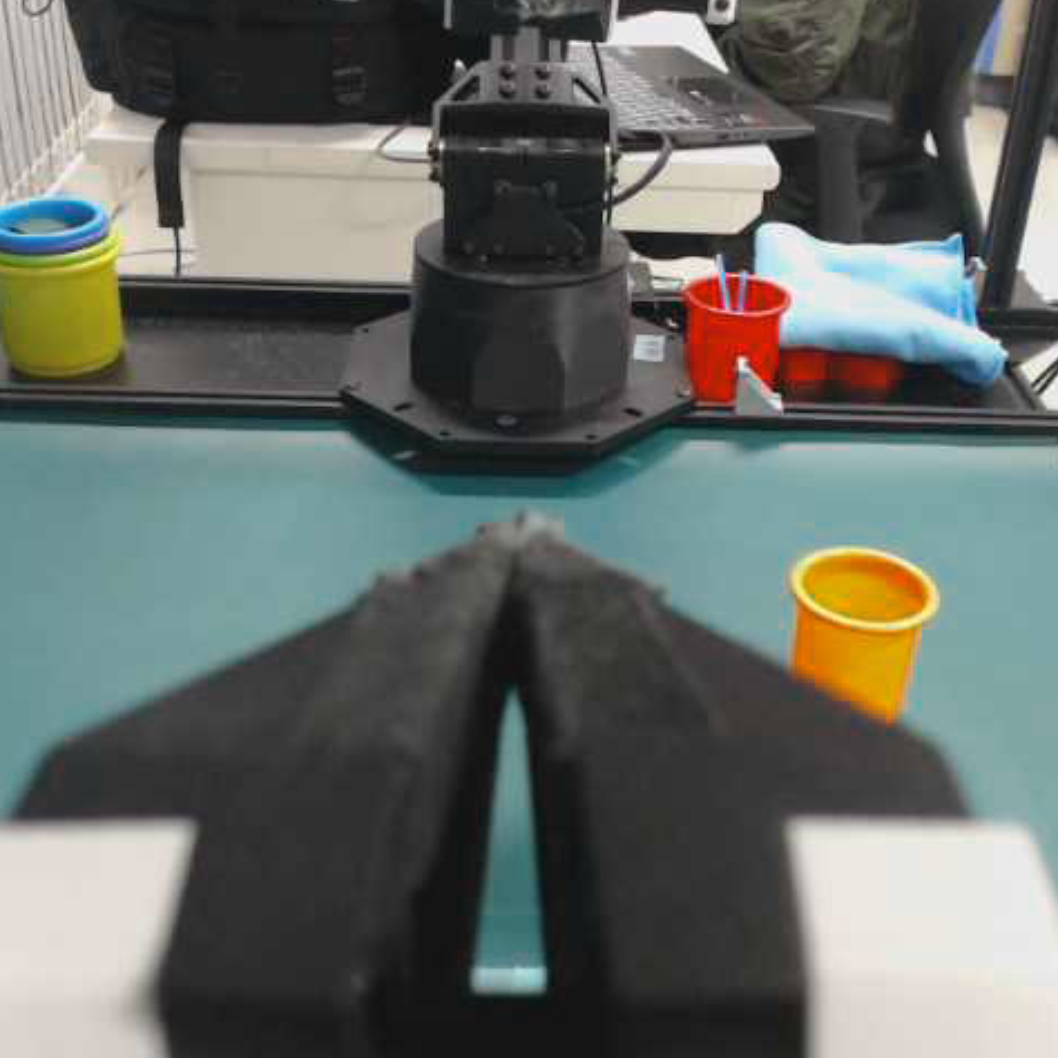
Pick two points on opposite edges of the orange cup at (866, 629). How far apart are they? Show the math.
True span ≈ 5.2 cm
Endpoints: (793, 604), (918, 647)
Apparent span = √((918 - 793)² + (647 - 604)²) = 132 px
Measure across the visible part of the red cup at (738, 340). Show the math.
True span ≈ 5.5 cm
Endpoints: (686, 340), (780, 340)
Apparent span = 780 - 686 = 94 px
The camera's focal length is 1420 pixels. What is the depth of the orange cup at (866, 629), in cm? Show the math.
Distance from the camera = focal length · true span / apparent span = 1420 · 5.2 / 132 = 55.9 cm
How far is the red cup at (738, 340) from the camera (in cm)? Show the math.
Distance from the camera = focal length · true span / apparent span = 1420 · 5.5 / 94 = 83.1 cm
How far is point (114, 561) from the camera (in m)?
0.701
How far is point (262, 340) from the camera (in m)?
0.928
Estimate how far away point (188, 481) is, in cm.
77.2
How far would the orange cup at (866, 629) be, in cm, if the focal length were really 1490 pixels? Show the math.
Distance from the camera = focal length · true span / apparent span = 1490 · 5.2 / 132 = 58.7 cm
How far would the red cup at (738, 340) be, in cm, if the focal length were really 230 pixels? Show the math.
Distance from the camera = focal length · true span / apparent span = 230 · 5.5 / 94 = 13.5 cm
